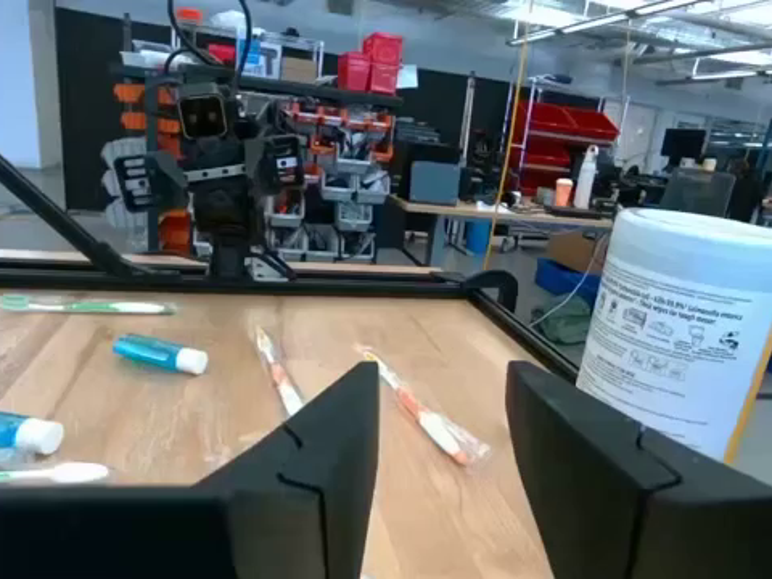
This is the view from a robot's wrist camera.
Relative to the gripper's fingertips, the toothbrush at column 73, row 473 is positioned 0.222 m to the left, 0.176 m down and 0.180 m forward.
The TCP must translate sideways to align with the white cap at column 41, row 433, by 0.256 m to the left.
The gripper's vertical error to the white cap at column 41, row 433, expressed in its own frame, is 0.163 m down.
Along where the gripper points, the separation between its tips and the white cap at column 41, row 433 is 0.205 m.
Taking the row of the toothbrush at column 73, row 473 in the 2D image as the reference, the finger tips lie above it.
